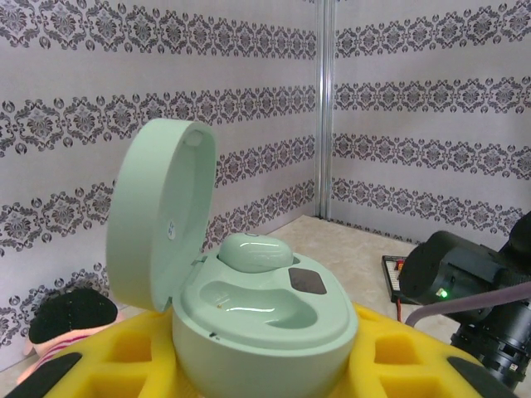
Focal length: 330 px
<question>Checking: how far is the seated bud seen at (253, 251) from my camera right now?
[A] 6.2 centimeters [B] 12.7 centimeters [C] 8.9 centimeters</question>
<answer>[C] 8.9 centimeters</answer>
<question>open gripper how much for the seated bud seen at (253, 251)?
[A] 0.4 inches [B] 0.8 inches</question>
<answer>[A] 0.4 inches</answer>
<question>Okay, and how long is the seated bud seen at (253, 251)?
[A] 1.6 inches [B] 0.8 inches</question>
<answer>[B] 0.8 inches</answer>
